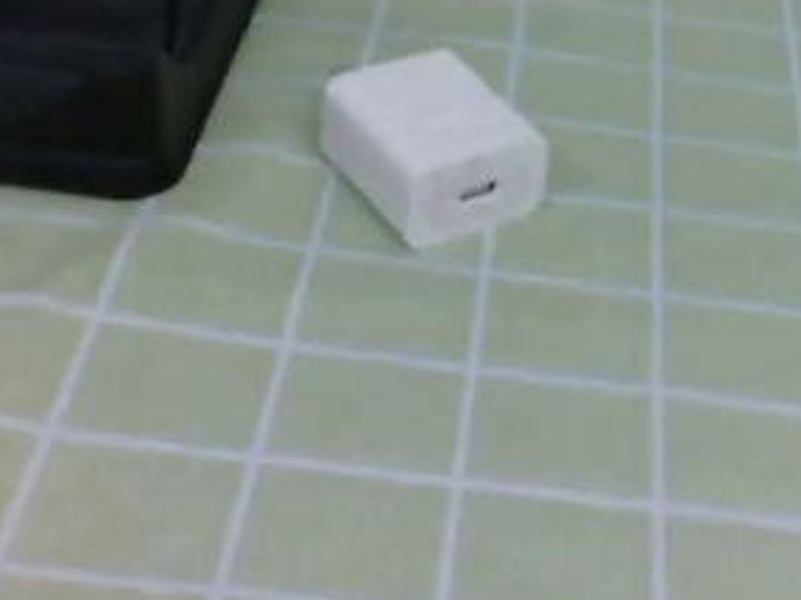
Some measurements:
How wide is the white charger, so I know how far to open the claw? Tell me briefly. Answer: Something like 6.2 cm.
